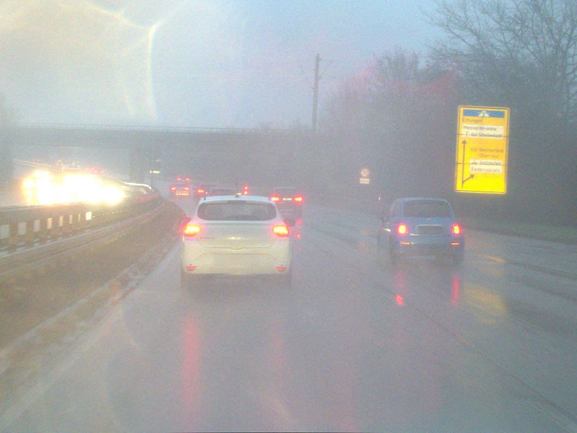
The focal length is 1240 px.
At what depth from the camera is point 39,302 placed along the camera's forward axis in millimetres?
15722

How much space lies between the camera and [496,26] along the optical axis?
59.9 m

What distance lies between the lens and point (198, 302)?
1787 cm

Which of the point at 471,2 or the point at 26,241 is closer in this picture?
the point at 26,241

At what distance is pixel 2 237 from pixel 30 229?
51.2 inches

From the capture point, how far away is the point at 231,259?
17848 mm

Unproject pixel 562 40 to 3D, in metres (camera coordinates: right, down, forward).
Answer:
(13.11, -8.35, 59.41)

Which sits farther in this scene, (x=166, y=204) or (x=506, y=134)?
(x=506, y=134)

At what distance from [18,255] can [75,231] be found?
5465 millimetres

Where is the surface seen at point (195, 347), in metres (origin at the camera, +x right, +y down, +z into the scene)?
(-1.34, 1.87, 17.72)

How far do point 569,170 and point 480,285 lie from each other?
275 inches

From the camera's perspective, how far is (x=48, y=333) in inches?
499

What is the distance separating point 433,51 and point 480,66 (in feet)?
7.75

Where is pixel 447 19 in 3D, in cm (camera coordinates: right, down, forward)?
(773, -950, 6008)

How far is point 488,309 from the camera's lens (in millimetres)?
60440

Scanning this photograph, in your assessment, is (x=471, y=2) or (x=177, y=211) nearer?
(x=177, y=211)

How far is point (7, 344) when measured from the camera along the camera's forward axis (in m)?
11.4

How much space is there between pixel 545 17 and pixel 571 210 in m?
9.30

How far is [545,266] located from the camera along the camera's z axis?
60.2m

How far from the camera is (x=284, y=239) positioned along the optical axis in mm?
17962

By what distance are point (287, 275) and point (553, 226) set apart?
4393 cm
